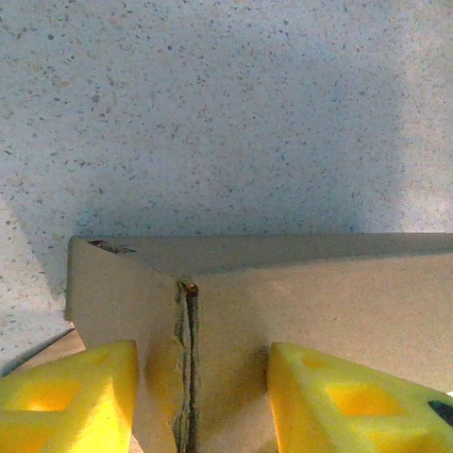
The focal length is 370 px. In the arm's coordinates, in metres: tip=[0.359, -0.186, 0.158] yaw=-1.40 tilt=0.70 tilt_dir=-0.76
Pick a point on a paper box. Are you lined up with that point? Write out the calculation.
Paper box: at (404, 306)
Going straight down, the gripper lands at: (203, 360)
Error right in the picture ≈ 0.083 m
Error up in the picture ≈ 0.002 m
Picture right, in the arm's axes = (cos(yaw), sin(yaw)) = (cos(-1.40), sin(-1.40)) = (0.170, -0.985)
Picture up, in the arm's axes = (-sin(yaw), cos(yaw)) = (0.985, 0.170)
Move = error right × picture right + error up × picture up = 0.083 × (0.170, -0.985) + 0.002 × (0.985, 0.170) = (0.016, -0.081) m
Goal = tip + move = (0.359, -0.186) + (0.016, -0.081) = (0.375, -0.267) m
Length of the move = √(0.016² + (-0.081)²) = 0.083 m
Lined up (within 0.02 m)? 0.083 ≥ 0.02, so no
